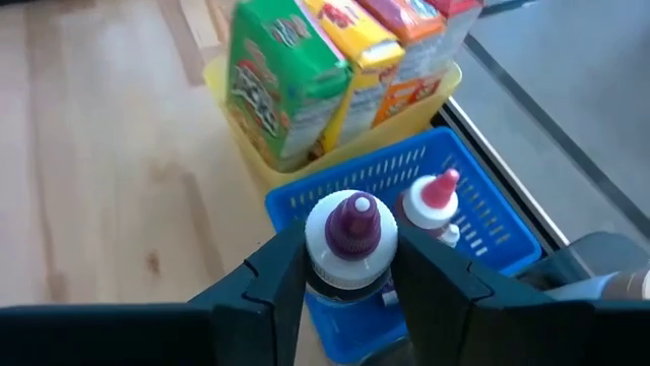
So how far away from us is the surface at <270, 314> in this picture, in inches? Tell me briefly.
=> The surface at <270, 314> is at a depth of 2.3 inches.
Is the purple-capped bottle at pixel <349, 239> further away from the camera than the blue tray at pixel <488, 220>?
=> No.
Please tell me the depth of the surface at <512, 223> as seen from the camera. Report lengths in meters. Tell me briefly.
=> From where the picture was taken, the surface at <512, 223> is about 0.225 meters away.
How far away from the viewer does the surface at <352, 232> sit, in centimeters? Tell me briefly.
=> The camera is separated from the surface at <352, 232> by 8.3 centimeters.
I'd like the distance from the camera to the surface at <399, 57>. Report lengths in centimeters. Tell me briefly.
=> The surface at <399, 57> appears at a camera distance of 20.3 centimeters.
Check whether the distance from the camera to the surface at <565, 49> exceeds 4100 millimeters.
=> No.
